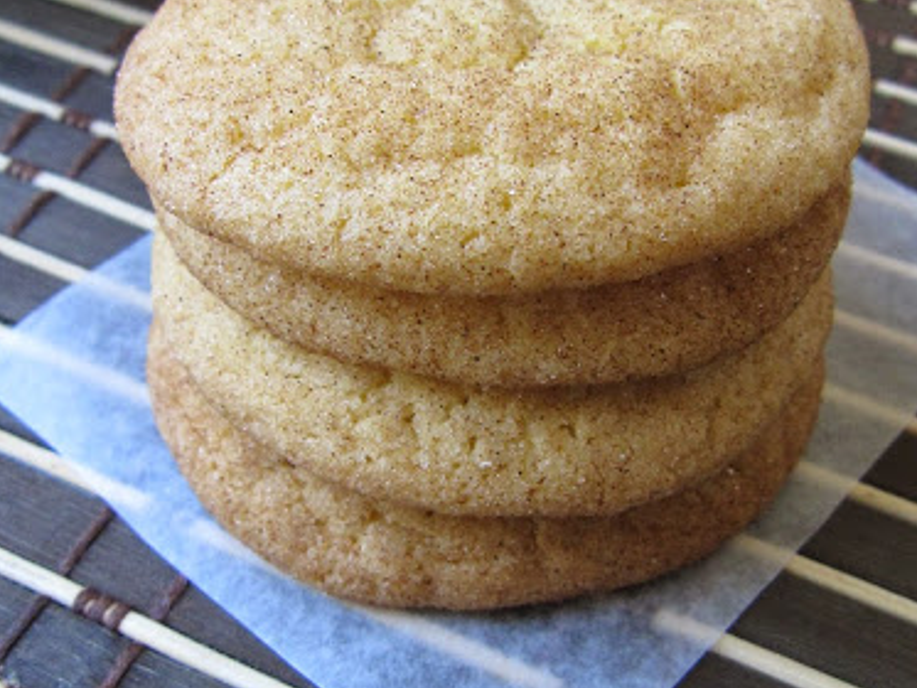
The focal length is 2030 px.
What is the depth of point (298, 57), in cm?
20.1
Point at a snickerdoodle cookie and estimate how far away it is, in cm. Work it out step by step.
Pixel: (492, 84)
Edge pixels: (116, 92), (861, 77)
Size in pixels = √((861 − 116)² + (92 − 77)²) = 745 px
True size ≈ 7.3 cm
Distance = focal length × true size / size in pixels = 2030 × 7.3 / 745 = 19.9 cm
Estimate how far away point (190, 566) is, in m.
0.221
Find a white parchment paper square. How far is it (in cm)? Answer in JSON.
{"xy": [524, 659], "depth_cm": 21.1}
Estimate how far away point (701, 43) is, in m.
0.203
